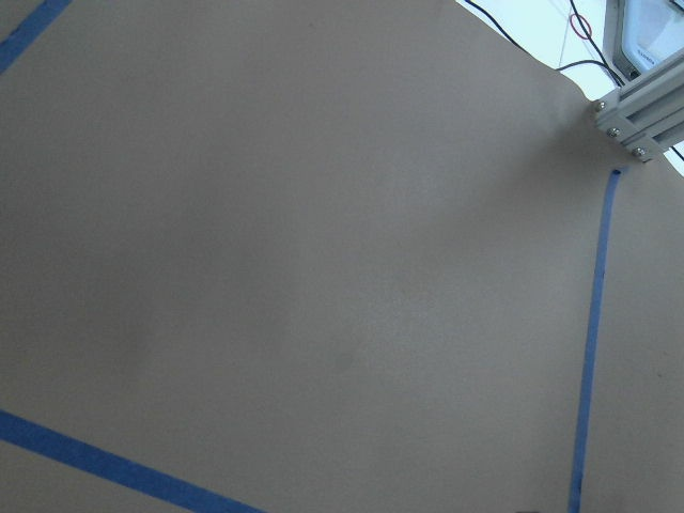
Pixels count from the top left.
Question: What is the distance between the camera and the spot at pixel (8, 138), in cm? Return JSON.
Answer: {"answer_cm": 23.4}

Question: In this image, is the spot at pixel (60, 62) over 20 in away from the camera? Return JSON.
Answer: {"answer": false}

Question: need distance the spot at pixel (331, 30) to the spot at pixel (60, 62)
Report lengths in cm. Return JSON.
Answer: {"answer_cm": 17.3}

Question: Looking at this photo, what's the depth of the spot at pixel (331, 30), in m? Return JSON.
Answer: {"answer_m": 0.343}

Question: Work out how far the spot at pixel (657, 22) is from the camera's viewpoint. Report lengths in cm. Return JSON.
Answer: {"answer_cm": 73.8}

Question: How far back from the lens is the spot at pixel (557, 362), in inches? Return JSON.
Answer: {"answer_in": 13.3}

